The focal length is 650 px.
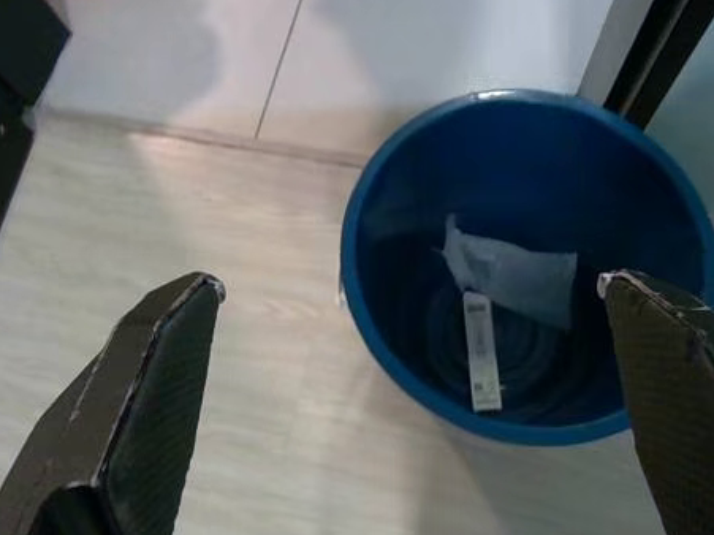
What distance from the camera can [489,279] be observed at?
73.4 centimetres

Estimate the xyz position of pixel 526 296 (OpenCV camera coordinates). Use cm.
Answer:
(19.2, 3.3, 72.8)

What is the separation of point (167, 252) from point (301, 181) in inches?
7.86

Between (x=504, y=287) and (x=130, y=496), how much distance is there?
687mm

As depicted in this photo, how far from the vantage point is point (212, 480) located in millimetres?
757

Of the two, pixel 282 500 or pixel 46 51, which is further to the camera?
pixel 46 51

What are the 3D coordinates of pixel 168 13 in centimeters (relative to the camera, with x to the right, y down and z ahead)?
(-28.3, -38.2, 94.6)

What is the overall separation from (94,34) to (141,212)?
306 millimetres

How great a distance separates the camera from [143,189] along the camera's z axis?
875mm

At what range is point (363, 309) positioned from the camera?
495 millimetres

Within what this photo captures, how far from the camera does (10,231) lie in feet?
2.871

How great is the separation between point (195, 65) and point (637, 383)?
920 millimetres

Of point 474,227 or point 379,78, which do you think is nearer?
point 474,227

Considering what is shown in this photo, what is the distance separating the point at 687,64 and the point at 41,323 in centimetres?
78.7

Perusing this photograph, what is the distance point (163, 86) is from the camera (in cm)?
91.3

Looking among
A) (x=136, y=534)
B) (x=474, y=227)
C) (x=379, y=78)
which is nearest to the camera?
(x=136, y=534)

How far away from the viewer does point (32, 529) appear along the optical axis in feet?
0.207

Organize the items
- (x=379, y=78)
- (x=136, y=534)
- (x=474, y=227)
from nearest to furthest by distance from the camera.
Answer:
1. (x=136, y=534)
2. (x=474, y=227)
3. (x=379, y=78)

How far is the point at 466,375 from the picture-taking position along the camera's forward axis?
2.389 feet

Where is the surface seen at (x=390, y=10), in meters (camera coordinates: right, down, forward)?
(0.048, -0.375, 0.914)

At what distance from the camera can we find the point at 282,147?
2.861 feet

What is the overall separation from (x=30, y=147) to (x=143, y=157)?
168 mm
